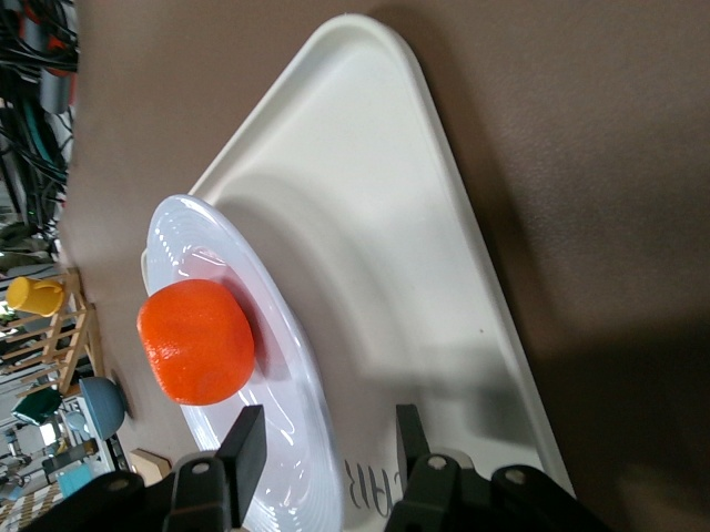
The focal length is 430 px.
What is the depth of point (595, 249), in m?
0.114
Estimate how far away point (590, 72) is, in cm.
10.4
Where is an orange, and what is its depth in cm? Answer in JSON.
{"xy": [193, 326], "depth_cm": 21.9}
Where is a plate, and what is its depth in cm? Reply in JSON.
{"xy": [193, 243], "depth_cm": 24.0}
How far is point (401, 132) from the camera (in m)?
0.145
